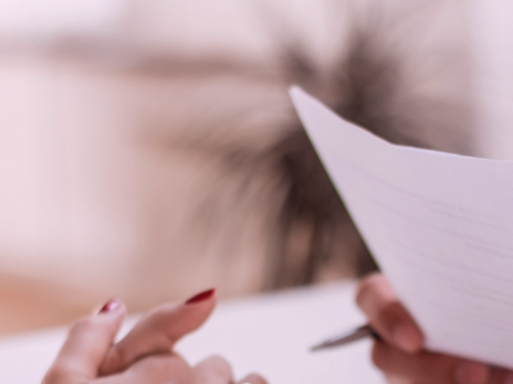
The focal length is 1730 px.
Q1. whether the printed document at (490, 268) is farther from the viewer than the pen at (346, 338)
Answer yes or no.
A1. no

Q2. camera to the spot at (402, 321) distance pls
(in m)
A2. Around 0.880m.

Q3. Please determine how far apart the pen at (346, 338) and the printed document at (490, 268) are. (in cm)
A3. About 15.8cm.

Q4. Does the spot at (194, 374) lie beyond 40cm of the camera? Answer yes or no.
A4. yes

